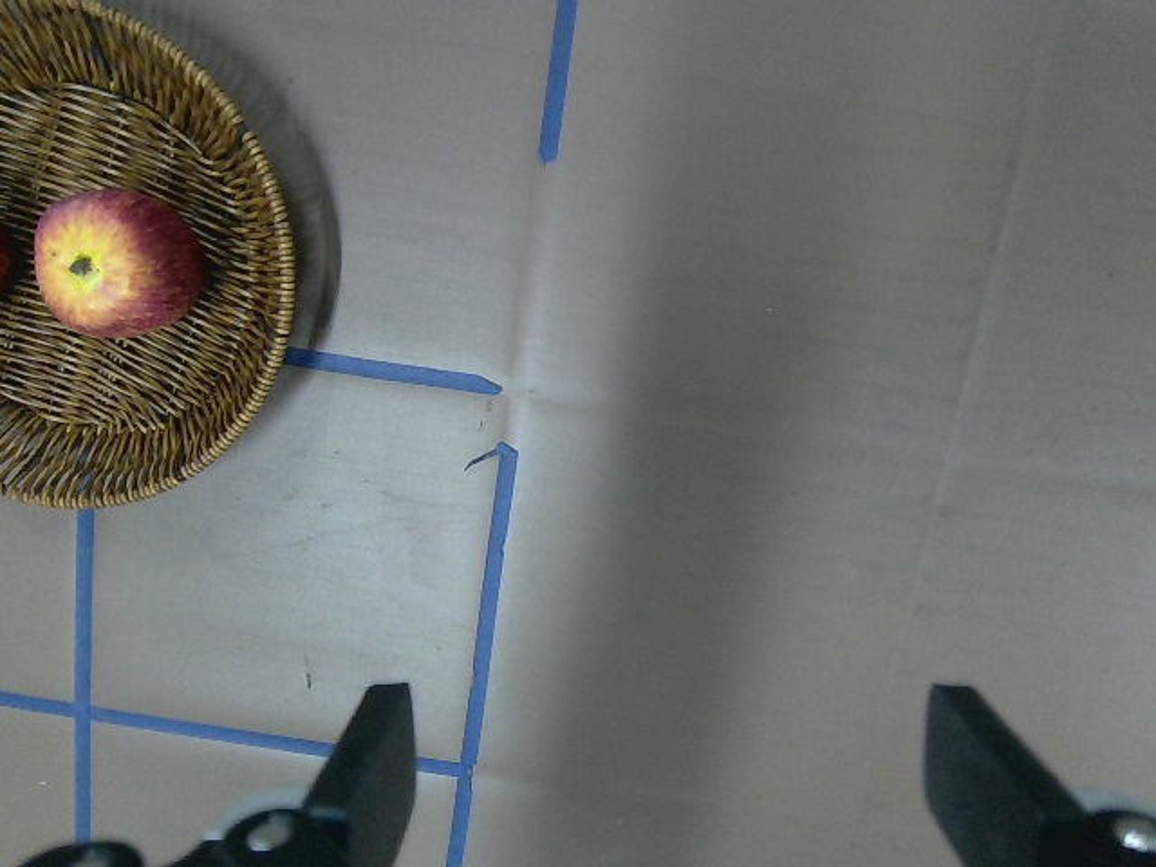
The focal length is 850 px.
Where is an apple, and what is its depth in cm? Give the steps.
Position in the image: (114, 251)
Edges: (118, 190), (118, 336)
Size in the image = 336 - 190 = 146 px
Real size ≈ 6.6 cm
Depth = focal length * real size / size in the image = 850 * 6.6 / 146 = 38.4 cm
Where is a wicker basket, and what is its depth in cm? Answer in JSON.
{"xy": [111, 423], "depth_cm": 46.2}
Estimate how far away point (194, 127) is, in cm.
42.0
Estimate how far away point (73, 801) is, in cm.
54.0
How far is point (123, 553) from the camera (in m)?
0.491
